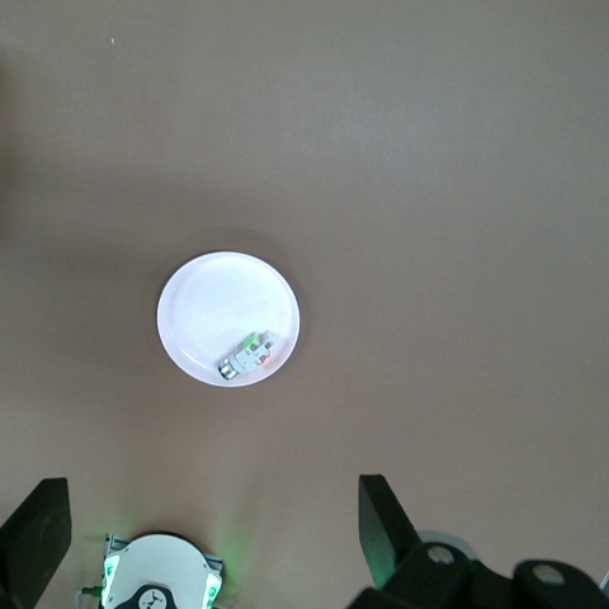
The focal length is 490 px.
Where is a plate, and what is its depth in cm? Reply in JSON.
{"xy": [225, 297], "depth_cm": 64.1}
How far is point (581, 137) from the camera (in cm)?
56.7
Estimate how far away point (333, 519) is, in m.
0.747
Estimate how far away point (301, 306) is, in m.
0.645
